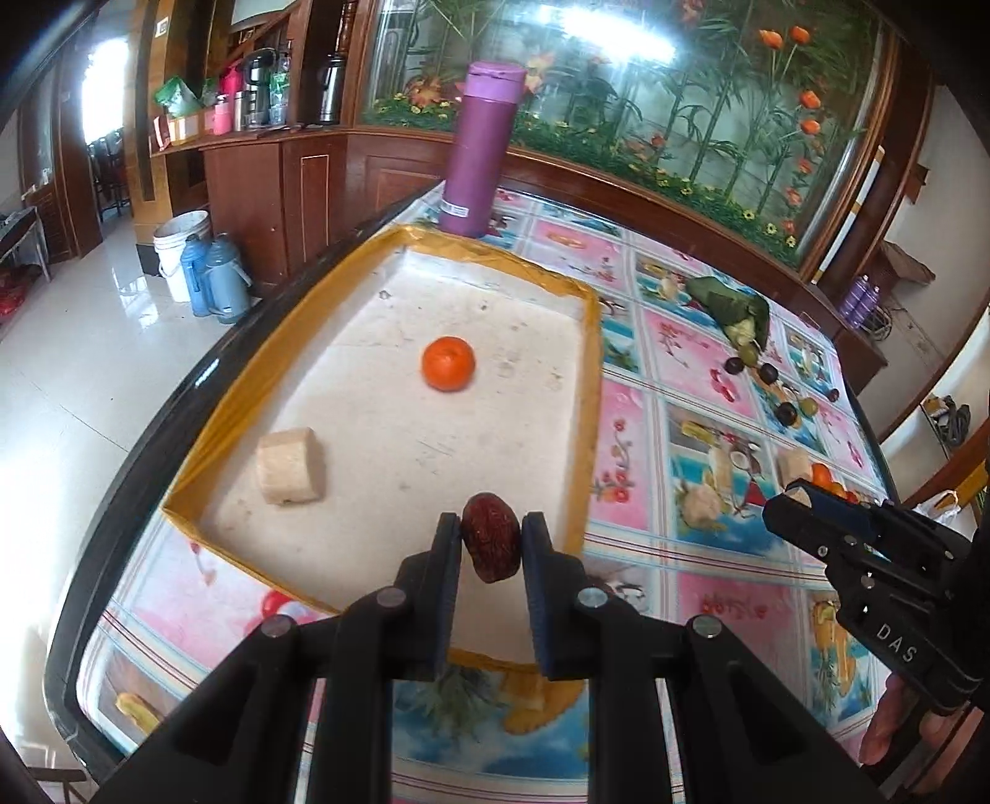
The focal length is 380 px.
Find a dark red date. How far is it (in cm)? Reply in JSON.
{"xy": [492, 542], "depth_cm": 11.3}
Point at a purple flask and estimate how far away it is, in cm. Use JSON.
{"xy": [480, 148], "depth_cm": 33.0}
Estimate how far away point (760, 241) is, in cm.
102.1
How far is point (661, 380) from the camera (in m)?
0.32
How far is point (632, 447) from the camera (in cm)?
25.9
